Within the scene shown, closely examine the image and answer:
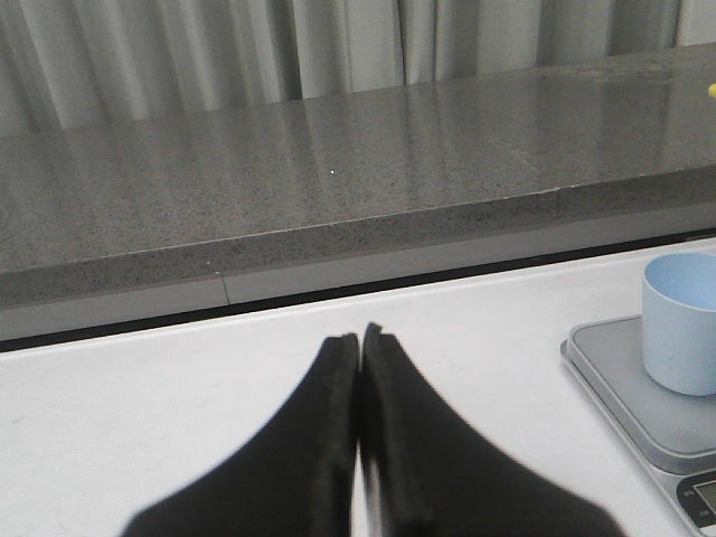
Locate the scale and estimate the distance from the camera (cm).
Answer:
(638,392), 40.6 cm

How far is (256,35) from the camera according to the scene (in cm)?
108.2

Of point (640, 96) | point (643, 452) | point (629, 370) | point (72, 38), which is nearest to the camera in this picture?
point (643, 452)

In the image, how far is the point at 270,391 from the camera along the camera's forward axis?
0.502m

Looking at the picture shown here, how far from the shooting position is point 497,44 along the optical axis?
1177mm

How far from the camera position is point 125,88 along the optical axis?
1.100 meters

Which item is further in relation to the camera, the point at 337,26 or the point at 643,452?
the point at 337,26

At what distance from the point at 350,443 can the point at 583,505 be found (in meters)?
0.038

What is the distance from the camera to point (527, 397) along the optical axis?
1.518ft

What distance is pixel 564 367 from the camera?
1.609 ft

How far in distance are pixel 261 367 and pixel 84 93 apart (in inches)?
33.30

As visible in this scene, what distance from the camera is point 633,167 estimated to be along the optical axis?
0.621m

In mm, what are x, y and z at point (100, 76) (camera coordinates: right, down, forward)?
(-519, -335, 1109)

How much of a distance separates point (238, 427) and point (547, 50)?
1.068 meters

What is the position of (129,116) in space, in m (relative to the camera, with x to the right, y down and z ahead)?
(-0.469, -0.259, 1.128)

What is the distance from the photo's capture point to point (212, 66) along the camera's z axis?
3.617ft

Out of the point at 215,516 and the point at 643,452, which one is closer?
the point at 215,516

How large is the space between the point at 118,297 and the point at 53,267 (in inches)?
2.69
